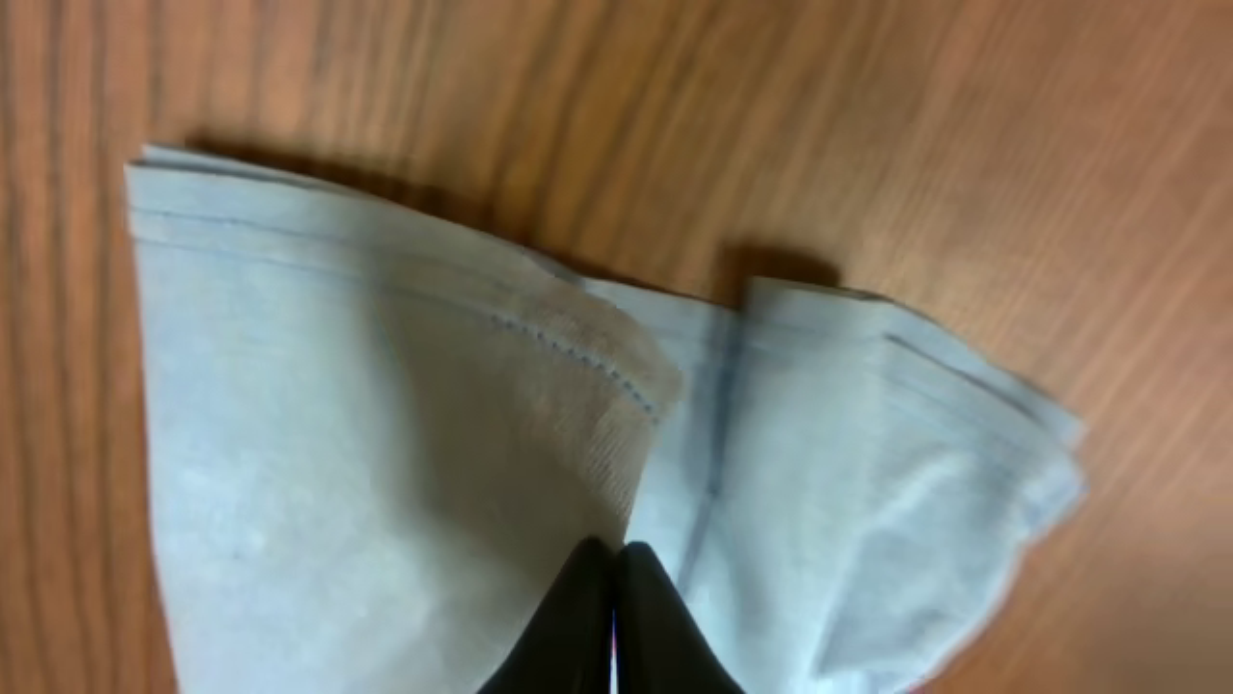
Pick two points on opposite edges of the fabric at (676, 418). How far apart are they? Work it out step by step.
Real span ≈ 24.2 cm
Opposite edges: (149, 420), (1072, 417)
Apparent span = √((1072 − 149)² + (420 − 417)²) = 923 px
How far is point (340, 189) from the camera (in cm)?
13.6
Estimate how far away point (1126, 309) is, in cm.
16.3
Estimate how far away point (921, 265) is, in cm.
15.5
